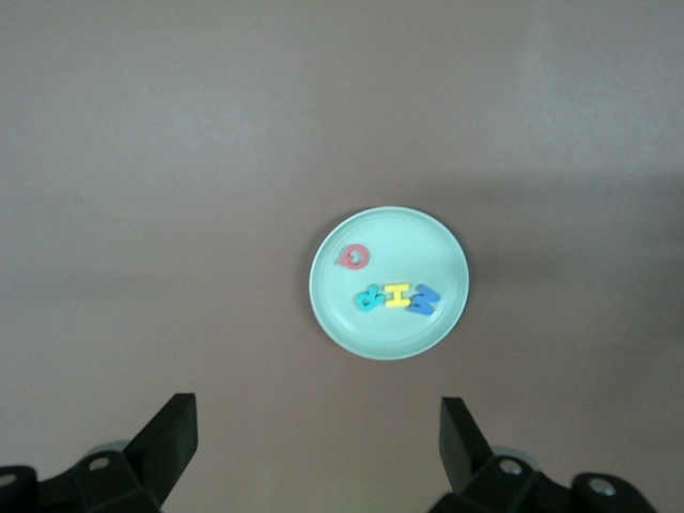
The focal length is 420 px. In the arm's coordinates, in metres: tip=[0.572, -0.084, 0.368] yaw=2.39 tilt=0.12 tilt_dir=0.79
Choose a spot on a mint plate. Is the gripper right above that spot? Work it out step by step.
Mint plate: pixel (395, 320)
Going straight down, the gripper lands at: (338, 250)
Error right in the picture ≈ 0.075 m
Error up in the picture ≈ -0.097 m
Picture right, in the arm's axes = (cos(yaw), sin(yaw)) = (cos(2.39), sin(2.39)) = (-0.731, 0.683)
Picture up, in the arm's axes = (-sin(yaw), cos(yaw)) = (-0.683, -0.731)
Move = error right × picture right + error up × picture up = 0.075 × (-0.731, 0.683) + (-0.097) × (-0.683, -0.731) = (0.011, 0.122) m
New position = tip + move = (0.572, -0.084) + (0.011, 0.122) = (0.583, 0.038) m
Distance to move = √(0.011² + 0.122²) = 0.122 m
Lined up (within 0.02 m)? 0.122 ≥ 0.02, so no
